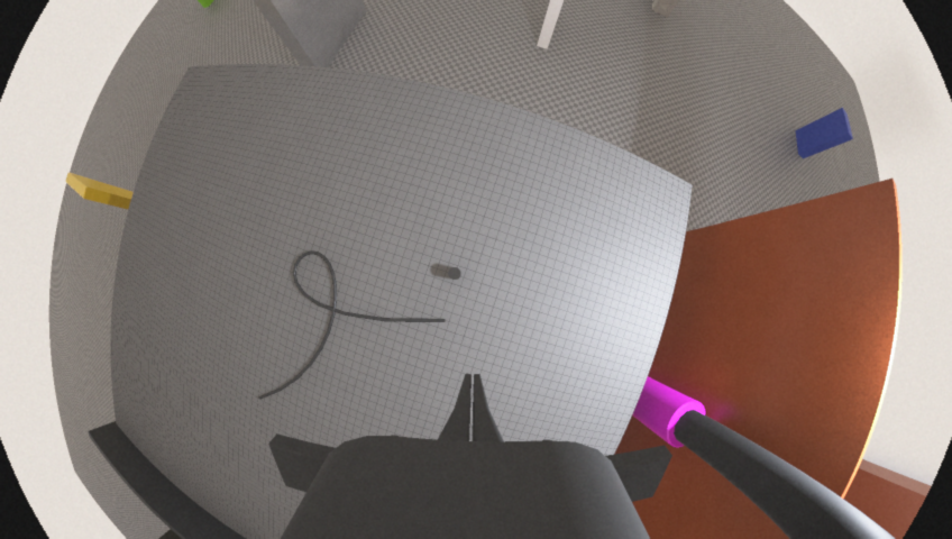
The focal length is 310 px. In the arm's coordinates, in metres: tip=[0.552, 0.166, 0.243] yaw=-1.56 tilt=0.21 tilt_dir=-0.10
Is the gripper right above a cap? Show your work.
Cap: pixel (454, 273)
Going straight down, the gripper lands at: (469, 314)
Error right in the image ~ -0.022 m
Error up in the image ~ 0.055 m
Image right, in the arm's axes = (cos(yaw), sin(yaw)) = (cos(-1.56), sin(-1.56)) = (0.011, -1.000)
Image up, in the arm's axes = (-sin(yaw), cos(yaw)) = (1.000, 0.011)
Move = error right * image right + error up * image up = -0.022 * (0.011, -1.000) + 0.055 * (1.000, 0.011) = (0.055, 0.023) m
New position = tip + move = (0.552, 0.166) + (0.055, 0.023) = (0.607, 0.189) m
Distance to move = sqrt(0.055**2 + 0.023**2) = 0.060 m
Lined up (within 0.02 m)? 0.060 >= 0.02, so no
